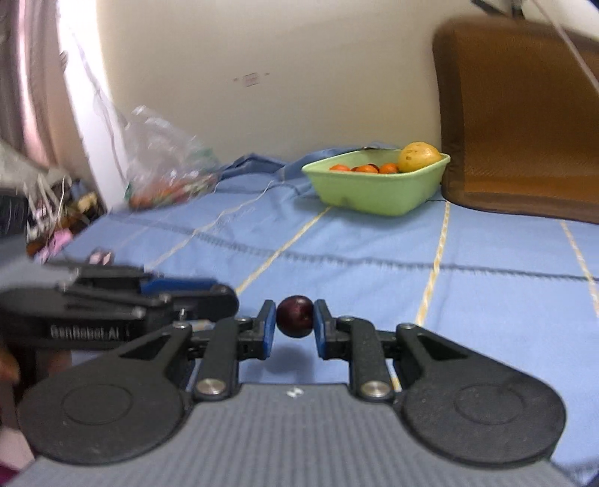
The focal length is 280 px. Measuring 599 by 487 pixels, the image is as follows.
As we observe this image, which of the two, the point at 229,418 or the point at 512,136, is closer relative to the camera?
the point at 229,418

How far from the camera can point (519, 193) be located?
0.296 metres

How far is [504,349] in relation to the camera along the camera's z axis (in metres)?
0.130

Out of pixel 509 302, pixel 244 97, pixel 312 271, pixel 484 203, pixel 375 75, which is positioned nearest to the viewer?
pixel 509 302

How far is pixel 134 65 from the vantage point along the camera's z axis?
0.559m

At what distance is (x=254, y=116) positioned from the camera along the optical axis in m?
0.490

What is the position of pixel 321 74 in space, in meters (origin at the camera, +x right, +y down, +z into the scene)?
(0.042, -0.272, 0.391)

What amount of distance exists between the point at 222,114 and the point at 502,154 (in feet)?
1.687

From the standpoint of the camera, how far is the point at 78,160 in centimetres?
67.0

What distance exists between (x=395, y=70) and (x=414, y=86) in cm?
3.7

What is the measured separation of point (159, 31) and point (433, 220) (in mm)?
723

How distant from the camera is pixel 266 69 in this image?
427mm

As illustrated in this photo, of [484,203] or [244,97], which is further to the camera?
[244,97]

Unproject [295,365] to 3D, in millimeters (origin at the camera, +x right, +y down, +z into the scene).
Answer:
(0, 83, 175)

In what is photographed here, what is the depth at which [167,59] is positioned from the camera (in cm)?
50.8

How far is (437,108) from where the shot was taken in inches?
13.26

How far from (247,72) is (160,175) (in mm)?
272
